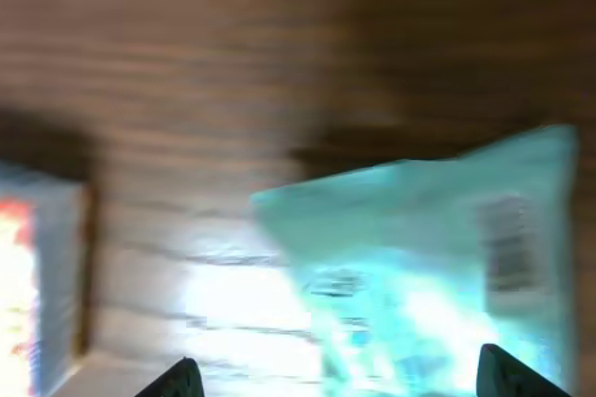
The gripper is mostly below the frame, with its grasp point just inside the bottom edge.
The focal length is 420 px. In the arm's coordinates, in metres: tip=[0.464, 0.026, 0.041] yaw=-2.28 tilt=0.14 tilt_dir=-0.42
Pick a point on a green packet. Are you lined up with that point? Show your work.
Green packet: at (411, 305)
Where the gripper would land: (331, 330)
Gap right in the image ~ 0.022 m
Gap up in the image ~ 0.008 m
Image right, in the arm's axes = (cos(yaw), sin(yaw)) = (cos(-2.28), sin(-2.28)) = (-0.651, -0.759)
Image up, in the arm's axes = (-sin(yaw), cos(yaw)) = (0.759, -0.651)
Move = gap right * image right + gap up * image up = 0.022 * (-0.651, -0.759) + 0.008 * (0.759, -0.651) = (-0.008, -0.022) m
Target = tip + move = (0.464, 0.026) + (-0.008, -0.022) = (0.456, 0.004) m
Length of the move = sqrt((-0.008)**2 + (-0.022)**2) = 0.023 m
Lined up (within 0.02 m)? 0.023 >= 0.02, so no
